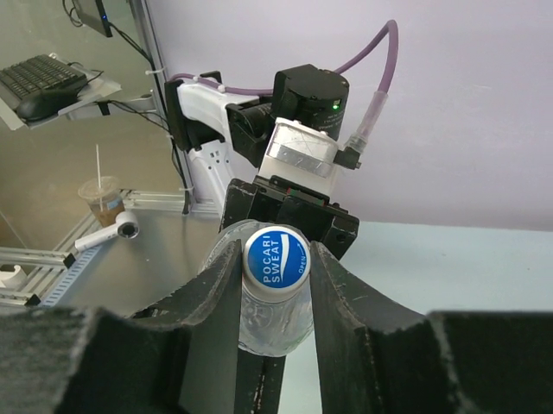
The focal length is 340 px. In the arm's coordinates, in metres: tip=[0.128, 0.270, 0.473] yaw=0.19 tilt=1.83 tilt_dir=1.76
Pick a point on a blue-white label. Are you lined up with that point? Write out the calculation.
Blue-white label: pixel (277, 256)
Spot straight below the gripper: (277, 247)
Error right in the picture ≈ 0.000 m
Error up in the picture ≈ -0.008 m
Picture right, in the arm's axes = (cos(yaw), sin(yaw)) = (cos(0.19), sin(0.19)) = (0.982, 0.189)
Picture up, in the arm's axes = (-sin(yaw), cos(yaw)) = (-0.189, 0.982)
Move = error right × picture right + error up × picture up = 0.000 × (0.982, 0.189) + (-0.008) × (-0.189, 0.982) = (0.002, -0.008) m
Target = tip + move = (0.128, 0.270) + (0.002, -0.008) = (0.130, 0.262) m
Distance to move = √(0.002² + (-0.008)²) = 0.008 m
Lined up (within 0.02 m)? 0.008 < 0.02, so yes
